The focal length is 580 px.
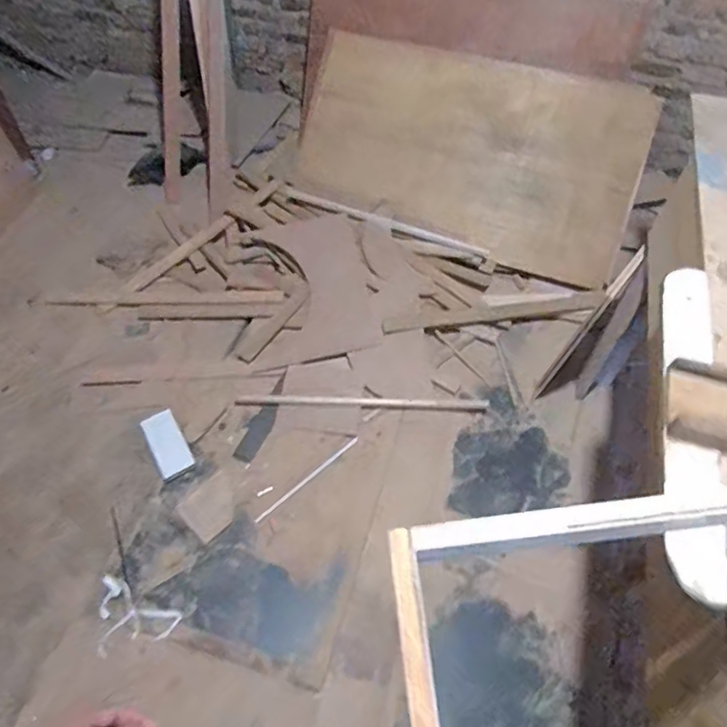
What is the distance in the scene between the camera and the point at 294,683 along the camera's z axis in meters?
1.323

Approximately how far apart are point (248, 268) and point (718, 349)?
4.961 feet

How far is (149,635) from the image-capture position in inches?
53.69

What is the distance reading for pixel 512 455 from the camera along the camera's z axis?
1690mm

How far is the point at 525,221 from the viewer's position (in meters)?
2.140

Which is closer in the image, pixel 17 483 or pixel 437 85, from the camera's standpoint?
pixel 17 483

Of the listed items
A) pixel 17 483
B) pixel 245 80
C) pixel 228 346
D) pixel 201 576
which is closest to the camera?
pixel 201 576

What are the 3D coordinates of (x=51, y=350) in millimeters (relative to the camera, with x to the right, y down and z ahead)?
(-977, -40, 1836)

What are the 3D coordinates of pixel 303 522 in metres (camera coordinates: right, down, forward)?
(-0.158, 0.419, 1.534)

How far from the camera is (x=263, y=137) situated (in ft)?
8.298

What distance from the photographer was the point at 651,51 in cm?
200.6

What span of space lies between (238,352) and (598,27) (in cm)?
166.3

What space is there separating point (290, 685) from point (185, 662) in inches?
9.70

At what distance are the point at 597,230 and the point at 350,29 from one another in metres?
1.220

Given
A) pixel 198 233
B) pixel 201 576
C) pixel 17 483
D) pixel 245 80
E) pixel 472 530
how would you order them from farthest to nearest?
pixel 245 80 > pixel 198 233 > pixel 17 483 > pixel 201 576 > pixel 472 530

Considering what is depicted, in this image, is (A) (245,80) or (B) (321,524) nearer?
(B) (321,524)

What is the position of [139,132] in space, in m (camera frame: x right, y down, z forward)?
(-0.973, -1.006, 2.531)

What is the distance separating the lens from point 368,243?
6.598ft

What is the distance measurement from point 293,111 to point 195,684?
2.186 m

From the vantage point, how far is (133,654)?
52.79 inches

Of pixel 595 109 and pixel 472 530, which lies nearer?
pixel 472 530

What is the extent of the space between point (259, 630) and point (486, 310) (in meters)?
1.166

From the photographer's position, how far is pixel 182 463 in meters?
1.628
